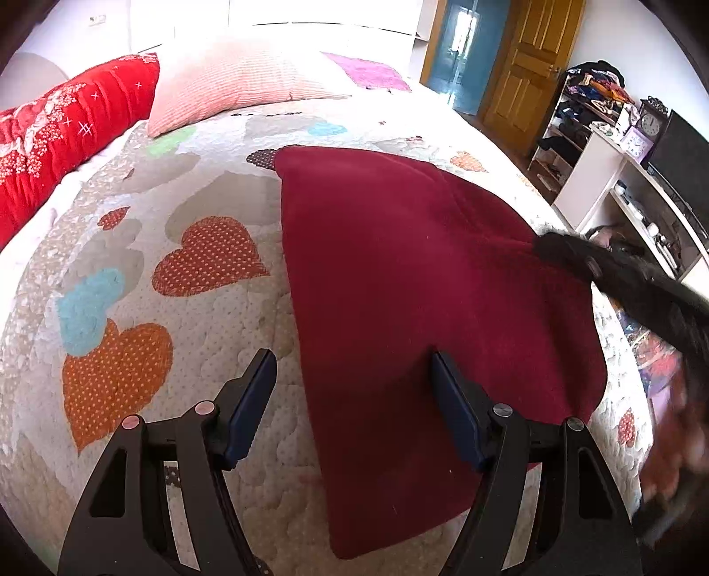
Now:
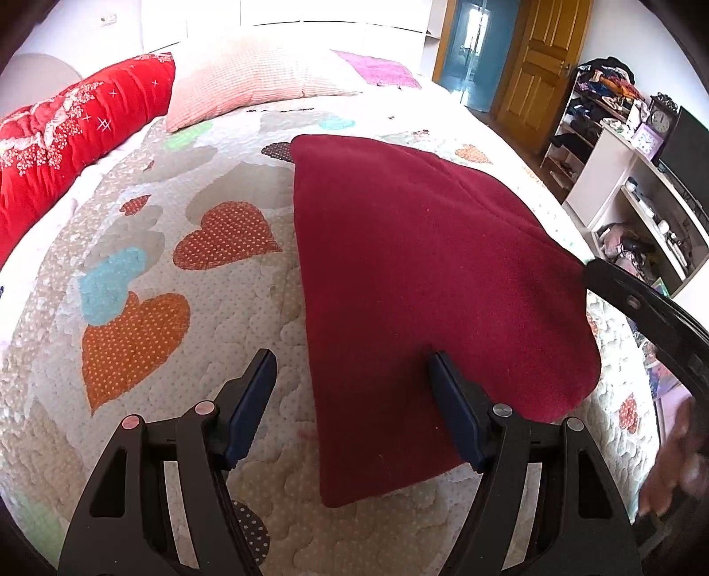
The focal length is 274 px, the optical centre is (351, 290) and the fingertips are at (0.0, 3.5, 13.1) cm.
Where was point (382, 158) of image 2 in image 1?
[375, 170]
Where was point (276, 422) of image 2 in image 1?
[274, 468]
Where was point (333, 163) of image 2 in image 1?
[325, 177]
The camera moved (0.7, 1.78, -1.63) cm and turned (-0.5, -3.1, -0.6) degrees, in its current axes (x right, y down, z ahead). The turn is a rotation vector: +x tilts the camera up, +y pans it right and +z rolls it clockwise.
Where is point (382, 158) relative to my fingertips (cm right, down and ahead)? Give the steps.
Same point in image 1: (375, 170)
Lens distortion: small
Without the rotation = (375, 170) rotated by (0.5, 3.1, 0.6) degrees = (391, 167)
Disparity in x = 391 − 382 = 9 px, too small to triangulate
Estimated depth ≈ 20.4 cm
Right of the camera ≈ 2.6 cm
Down from the camera ≈ -10.7 cm
From the fingertips = (right, down, depth) − fingertips = (2.6, -10.7, 20.4) − (0.0, 3.5, 13.1) = (2.6, -14.2, 7.3) cm
Between the fingers? no
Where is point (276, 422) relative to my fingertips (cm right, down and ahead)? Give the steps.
Same point in image 1: (274, 468)
Lens distortion: too large to triangulate
Estimated depth ≈ 13.6 cm
Right of the camera ≈ -4.2 cm
Down from the camera ≈ 7.4 cm
From the fingertips = (right, down, depth) − fingertips = (-4.2, 7.4, 13.6) − (0.0, 3.5, 13.1) = (-4.2, 3.9, 0.5) cm
Between the fingers? no
